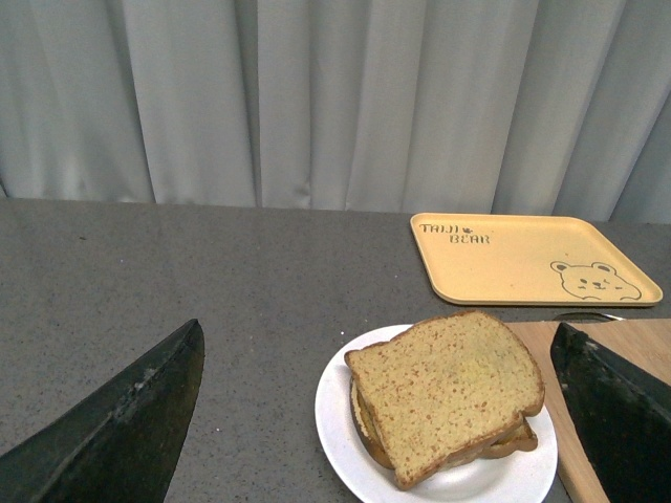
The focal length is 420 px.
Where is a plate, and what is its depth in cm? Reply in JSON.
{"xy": [520, 477], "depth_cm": 31.7}
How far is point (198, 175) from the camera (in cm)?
70.3
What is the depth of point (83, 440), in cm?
6.2
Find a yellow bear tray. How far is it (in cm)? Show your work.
Location: (483, 259)
Edges: (423, 258), (632, 263)
Span in the image = √((632 − 423)² + (263 − 258)²) = 209 px
True span ≈ 31.7 cm
Distance from the camera = focal length × true span ÷ span in the image = 420 × 31.7 ÷ 209 = 63.7 cm
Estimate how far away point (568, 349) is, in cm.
9.2
